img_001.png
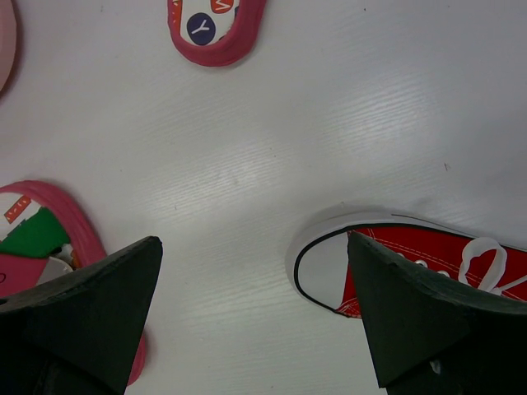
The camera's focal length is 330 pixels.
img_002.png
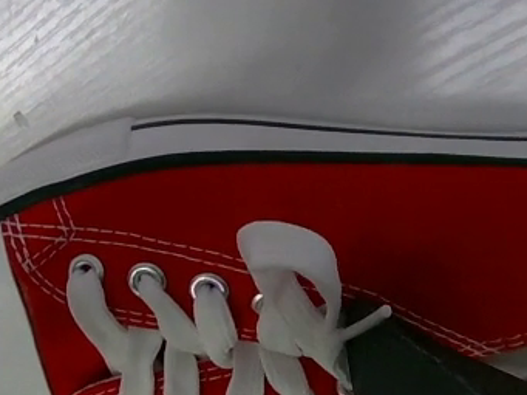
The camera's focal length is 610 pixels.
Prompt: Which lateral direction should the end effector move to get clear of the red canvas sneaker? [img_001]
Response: left

